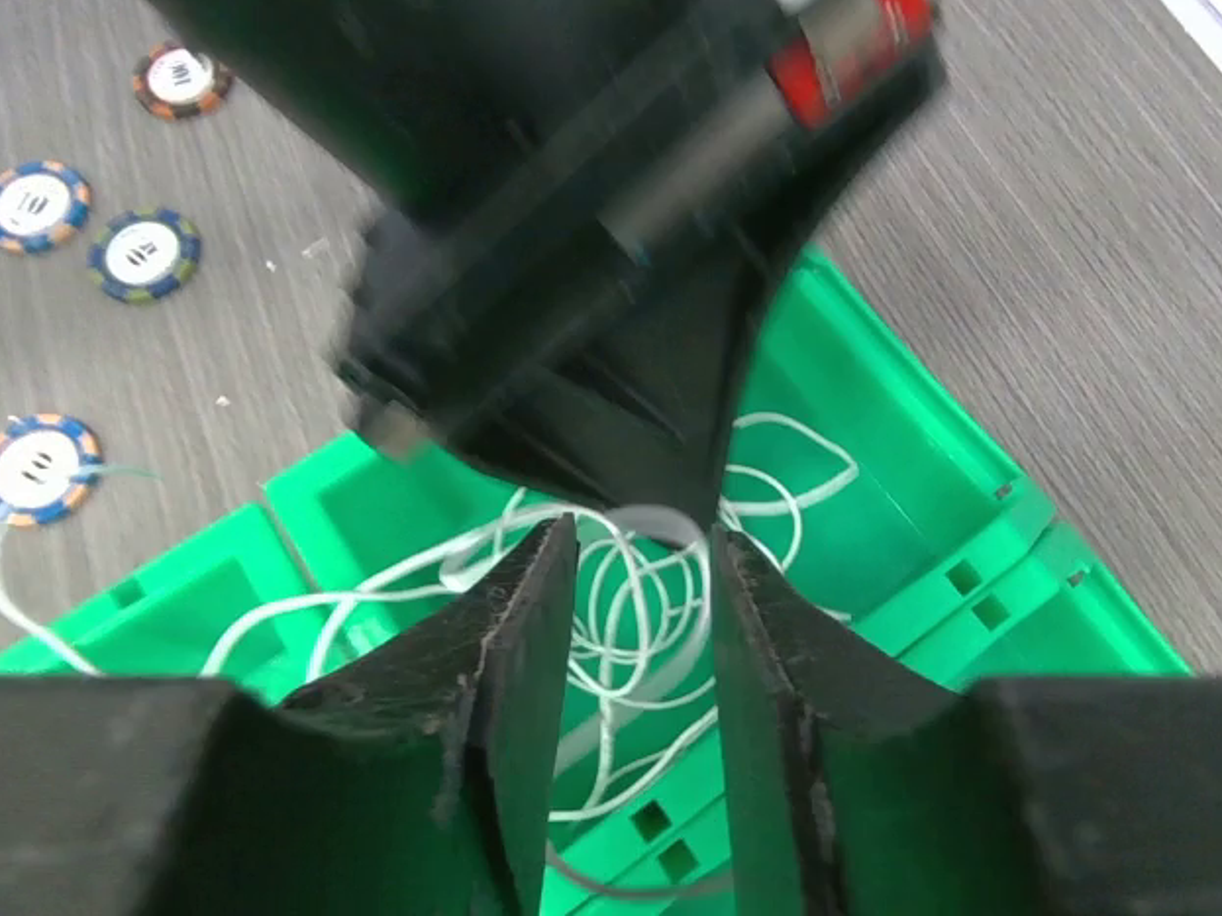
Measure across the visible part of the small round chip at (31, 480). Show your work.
Real size ≈ 4.0 cm
Opposite edges: (14, 525), (58, 414)
Apparent size = √((58 − 14)² + (525 − 414)²) = 119 px
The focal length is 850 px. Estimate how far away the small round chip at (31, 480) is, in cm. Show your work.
Distance from the camera = focal length × real size / apparent size = 850 × 4.0 / 119 = 28.6 cm
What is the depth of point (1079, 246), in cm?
32.0
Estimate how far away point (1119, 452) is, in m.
0.291
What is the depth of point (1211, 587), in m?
0.275
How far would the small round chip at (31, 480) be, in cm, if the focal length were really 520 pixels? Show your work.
Distance from the camera = focal length × real size / apparent size = 520 × 4.0 / 119 = 17.5 cm
